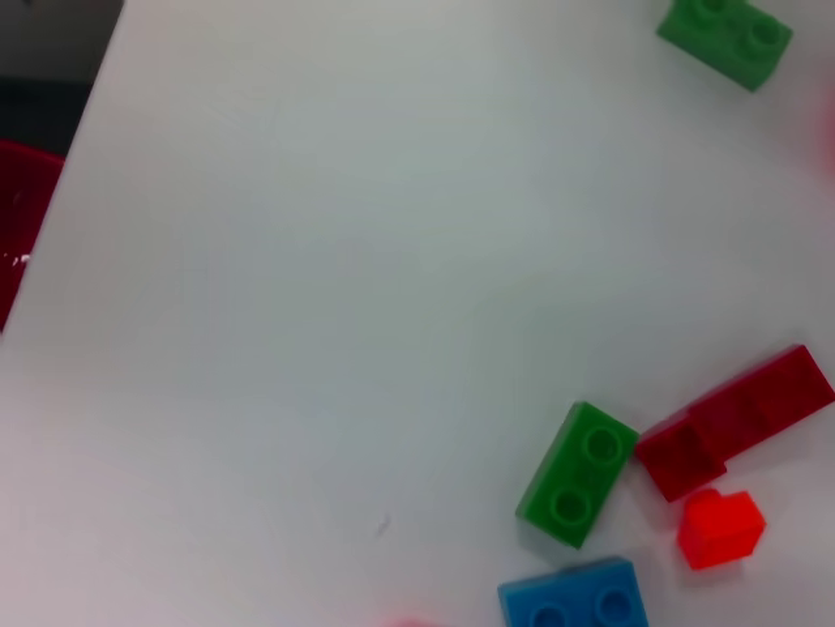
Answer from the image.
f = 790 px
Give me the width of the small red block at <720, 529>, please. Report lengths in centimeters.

My estimate is 2 centimeters.

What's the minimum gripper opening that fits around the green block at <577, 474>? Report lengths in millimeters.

roughly 17 millimeters

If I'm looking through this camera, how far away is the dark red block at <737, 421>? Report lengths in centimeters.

Looks like 19 centimeters.

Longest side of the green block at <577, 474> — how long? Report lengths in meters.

Around 0.03 meters long.

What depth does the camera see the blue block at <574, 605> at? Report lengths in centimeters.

Looks like 18 centimeters.

